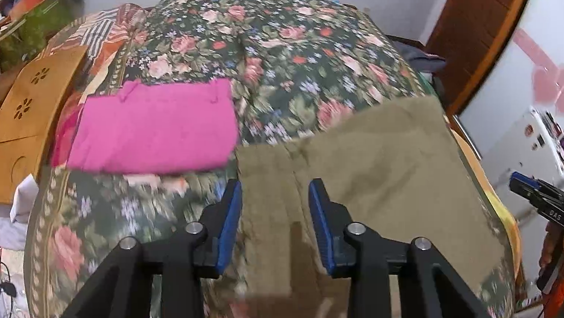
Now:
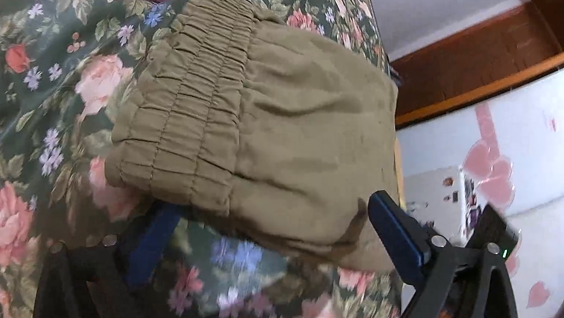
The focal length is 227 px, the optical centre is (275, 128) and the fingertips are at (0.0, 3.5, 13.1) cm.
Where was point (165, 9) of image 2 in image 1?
[226, 182]
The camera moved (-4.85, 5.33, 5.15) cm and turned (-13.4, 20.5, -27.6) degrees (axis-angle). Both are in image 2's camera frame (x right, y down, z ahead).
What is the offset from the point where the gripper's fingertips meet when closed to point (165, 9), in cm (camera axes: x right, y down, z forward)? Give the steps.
In image 1: (226, 182)
Lens distortion: too large to triangulate
Depth ~ 15.3 cm
Right of the camera ~ -9.2 cm
Down from the camera ~ -9.8 cm
Offset = (right, down, depth) - fingertips = (-9.2, -9.8, 15.3) - (0.0, 3.5, 13.1) = (-9.2, -13.3, 2.2) cm
Between the fingers? no
